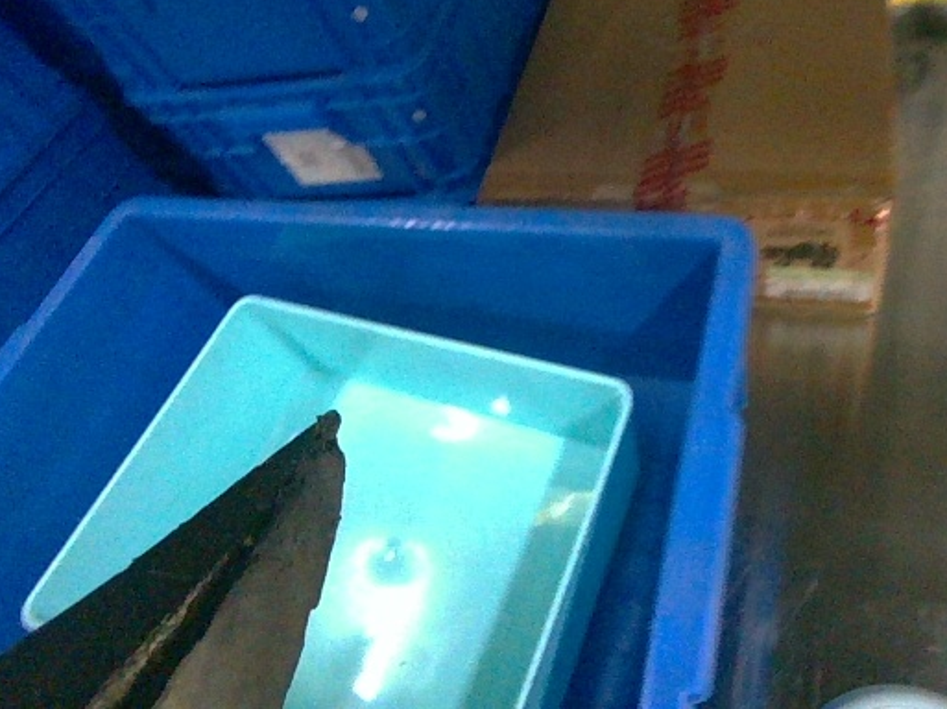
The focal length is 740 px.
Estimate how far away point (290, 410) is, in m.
0.61
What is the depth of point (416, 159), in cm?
70.7
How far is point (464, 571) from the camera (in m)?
0.50
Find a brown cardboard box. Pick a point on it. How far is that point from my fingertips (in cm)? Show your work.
Where the fingertips would meet: pixel (645, 445), depth: about 10.1 cm
Brown cardboard box: pixel (711, 67), depth: about 75.0 cm
Forward = object depth - fingertip depth = 75.0 - 10.1 = 64.9 cm
Right of the fingertips: about 12.5 cm
Down from the fingertips: about -23.6 cm
Total distance = sqrt(forward^2 + right^2 + down^2) = sqrt(64.9^2 + 12.5^2 + (-23.6)^2) = 70.2 cm
